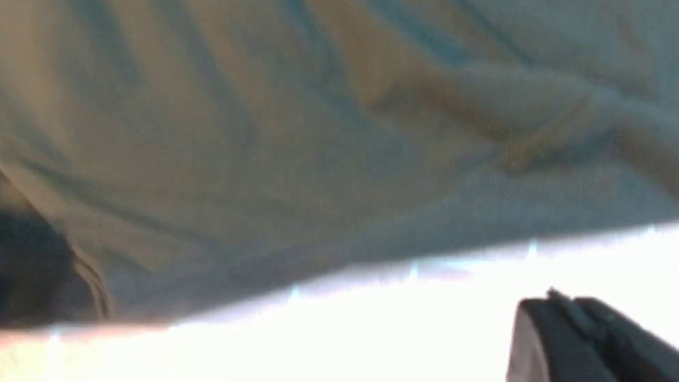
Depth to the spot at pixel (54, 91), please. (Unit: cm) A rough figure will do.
around 27cm
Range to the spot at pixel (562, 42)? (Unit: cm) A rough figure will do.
around 28cm
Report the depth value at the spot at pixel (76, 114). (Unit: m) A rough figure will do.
around 0.27m
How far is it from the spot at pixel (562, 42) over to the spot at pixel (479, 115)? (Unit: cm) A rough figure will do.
around 5cm
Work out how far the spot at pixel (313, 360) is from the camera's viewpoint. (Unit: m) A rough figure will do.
around 0.26m
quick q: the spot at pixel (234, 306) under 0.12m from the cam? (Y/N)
N
